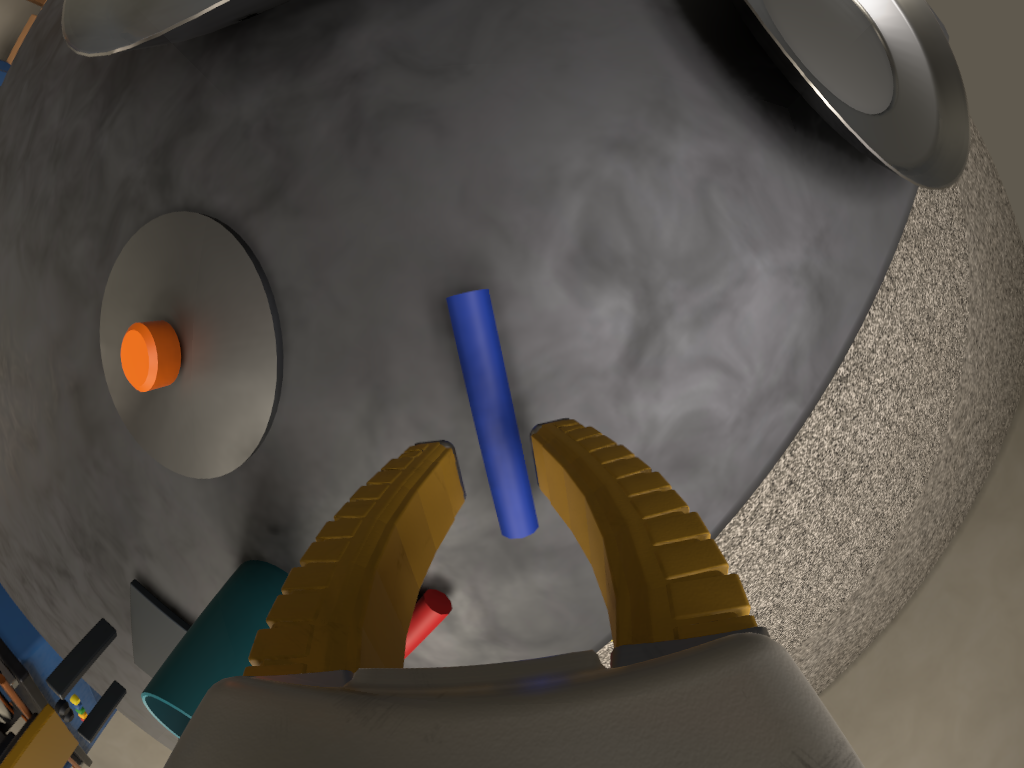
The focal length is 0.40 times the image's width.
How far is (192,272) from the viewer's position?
0.187 m

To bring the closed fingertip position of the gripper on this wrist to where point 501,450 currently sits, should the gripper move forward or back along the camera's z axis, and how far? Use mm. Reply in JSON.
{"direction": "forward", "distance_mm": 34}

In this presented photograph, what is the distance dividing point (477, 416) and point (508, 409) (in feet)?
0.051

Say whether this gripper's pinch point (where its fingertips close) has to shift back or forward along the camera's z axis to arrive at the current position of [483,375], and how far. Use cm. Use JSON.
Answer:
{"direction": "forward", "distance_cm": 2.8}

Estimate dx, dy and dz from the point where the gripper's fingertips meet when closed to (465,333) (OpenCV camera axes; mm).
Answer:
(-16, -57, 25)

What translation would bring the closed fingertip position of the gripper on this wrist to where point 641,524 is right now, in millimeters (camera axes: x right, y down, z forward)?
(35, -2, -80)

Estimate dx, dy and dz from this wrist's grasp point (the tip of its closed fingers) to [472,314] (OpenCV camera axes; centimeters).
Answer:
(-1.2, -6.6, 2.2)

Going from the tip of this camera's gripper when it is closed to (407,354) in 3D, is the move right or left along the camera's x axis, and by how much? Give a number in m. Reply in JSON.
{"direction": "left", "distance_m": 0.050}

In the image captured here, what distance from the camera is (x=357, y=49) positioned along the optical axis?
0.557ft

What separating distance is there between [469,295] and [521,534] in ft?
0.413

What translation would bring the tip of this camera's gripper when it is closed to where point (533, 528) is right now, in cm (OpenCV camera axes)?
(1.8, 4.5, 4.7)

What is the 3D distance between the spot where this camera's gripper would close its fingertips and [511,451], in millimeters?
37

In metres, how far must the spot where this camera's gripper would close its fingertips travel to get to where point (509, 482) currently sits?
0.041

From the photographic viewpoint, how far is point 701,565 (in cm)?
6.6

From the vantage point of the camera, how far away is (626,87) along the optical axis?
0.594 ft

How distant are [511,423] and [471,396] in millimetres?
24

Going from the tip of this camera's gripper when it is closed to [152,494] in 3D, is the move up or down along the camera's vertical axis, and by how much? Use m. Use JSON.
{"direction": "down", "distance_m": 0.056}

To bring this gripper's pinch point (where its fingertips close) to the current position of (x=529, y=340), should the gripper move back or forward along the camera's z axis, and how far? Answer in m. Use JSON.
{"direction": "forward", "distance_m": 0.049}

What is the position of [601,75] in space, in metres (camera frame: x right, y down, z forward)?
(0.050, -0.173, 0.179)

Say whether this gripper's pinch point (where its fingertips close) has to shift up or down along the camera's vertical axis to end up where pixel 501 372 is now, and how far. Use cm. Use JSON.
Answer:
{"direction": "up", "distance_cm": 3.9}
